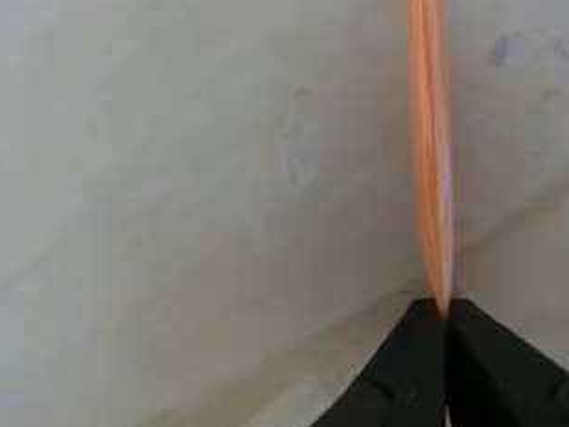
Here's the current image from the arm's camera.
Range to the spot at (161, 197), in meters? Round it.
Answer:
Roughly 0.10 meters.
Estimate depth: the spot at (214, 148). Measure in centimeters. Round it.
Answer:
The depth is 9 centimeters.
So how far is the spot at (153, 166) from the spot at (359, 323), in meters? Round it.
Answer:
Just about 0.04 meters.
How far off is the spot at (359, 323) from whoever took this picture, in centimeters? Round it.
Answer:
9 centimeters, roughly.
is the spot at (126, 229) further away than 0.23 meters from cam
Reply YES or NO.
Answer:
NO.
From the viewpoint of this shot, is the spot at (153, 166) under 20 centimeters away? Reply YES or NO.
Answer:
YES.
